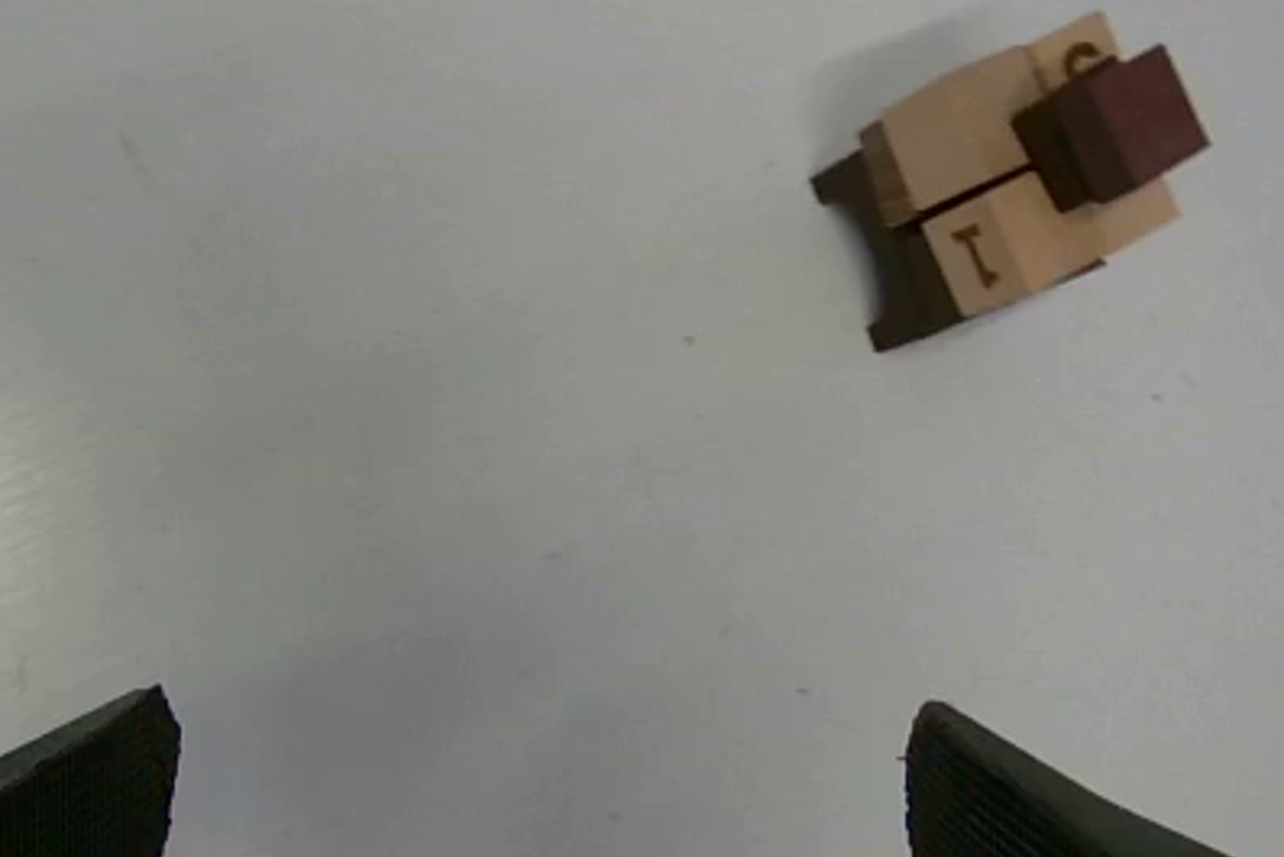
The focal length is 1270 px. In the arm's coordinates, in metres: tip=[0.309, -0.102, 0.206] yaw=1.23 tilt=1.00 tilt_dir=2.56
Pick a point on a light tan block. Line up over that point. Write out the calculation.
Light tan block: at (1001, 244)
Spot straight below the gripper: (306, 682)
Error right in the picture ≈ 0.170 m
Error up in the picture ≈ 0.119 m
Picture right, in the arm's axes = (cos(yaw), sin(yaw)) = (cos(1.23), sin(1.23)) = (0.334, 0.942)
Picture up, in the arm's axes = (-sin(yaw), cos(yaw)) = (-0.942, 0.334)
Move = error right * picture right + error up * picture up = 0.170 * (0.334, 0.942) + 0.119 * (-0.942, 0.334) = (-0.055, 0.200) m
Goal = tip + move = (0.309, -0.102) + (-0.055, 0.200) = (0.254, 0.098) m
Length of the move = sqrt((-0.055)^2 + 0.200^2) = 0.207 m
Lined up to begin with (within 0.02 m)? 0.207 >= 0.02, so no
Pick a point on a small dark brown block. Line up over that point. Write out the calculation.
Small dark brown block: at (1130, 124)
Spot straight below the gripper: (306, 682)
Error right in the picture ≈ 0.187 m
Error up in the picture ≈ 0.143 m
Picture right, in the arm's axes = (cos(yaw), sin(yaw)) = (cos(1.23), sin(1.23)) = (0.334, 0.942)
Picture up, in the arm's axes = (-sin(yaw), cos(yaw)) = (-0.942, 0.334)
Move = error right * picture right + error up * picture up = 0.187 * (0.334, 0.942) + 0.143 * (-0.942, 0.334) = (-0.072, 0.224) m
Goal = tip + move = (0.309, -0.102) + (-0.072, 0.224) = (0.237, 0.122) m
Length of the move = sqrt((-0.072)^2 + 0.224^2) = 0.235 m
Lined up to begin with (within 0.02 m)? 0.235 >= 0.02, so no
